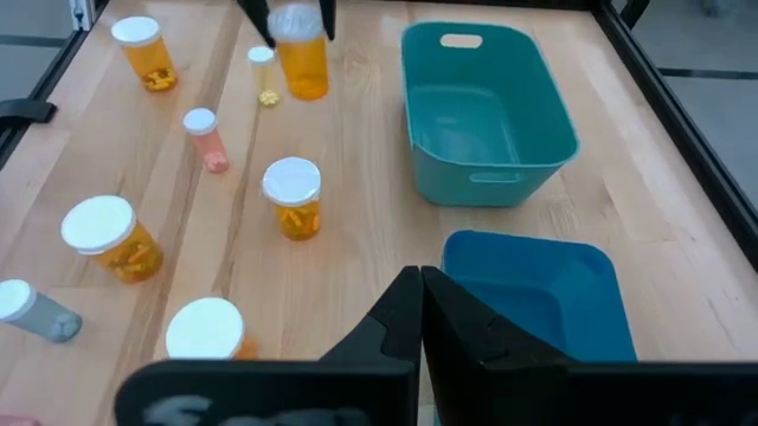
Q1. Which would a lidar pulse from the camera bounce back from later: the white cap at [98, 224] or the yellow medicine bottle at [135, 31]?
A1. the yellow medicine bottle

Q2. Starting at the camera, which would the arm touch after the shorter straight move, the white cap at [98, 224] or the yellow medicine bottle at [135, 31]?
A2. the white cap

